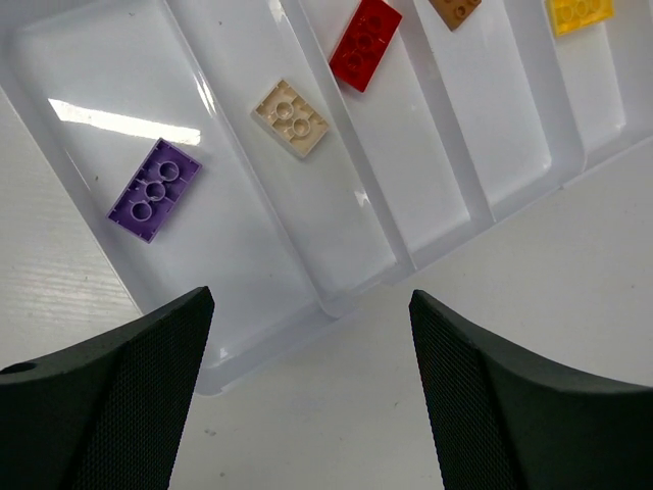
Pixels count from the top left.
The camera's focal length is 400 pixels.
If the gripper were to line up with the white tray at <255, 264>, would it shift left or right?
Left
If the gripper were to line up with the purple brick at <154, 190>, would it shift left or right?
Left
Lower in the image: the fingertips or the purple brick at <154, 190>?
The fingertips
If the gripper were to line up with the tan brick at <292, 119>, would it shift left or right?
Left
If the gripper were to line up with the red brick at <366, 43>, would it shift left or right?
Right
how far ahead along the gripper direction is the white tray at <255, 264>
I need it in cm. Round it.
About 11 centimeters
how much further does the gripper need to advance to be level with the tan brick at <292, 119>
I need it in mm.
About 168 millimeters
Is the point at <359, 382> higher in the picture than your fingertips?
No
